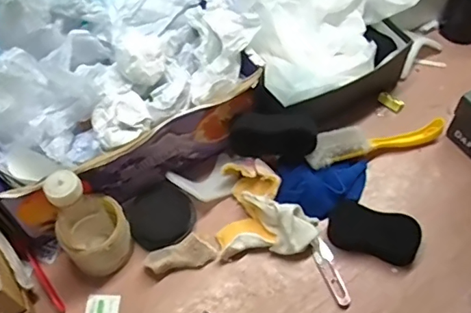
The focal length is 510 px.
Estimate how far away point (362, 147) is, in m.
0.77
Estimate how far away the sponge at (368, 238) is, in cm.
72.2
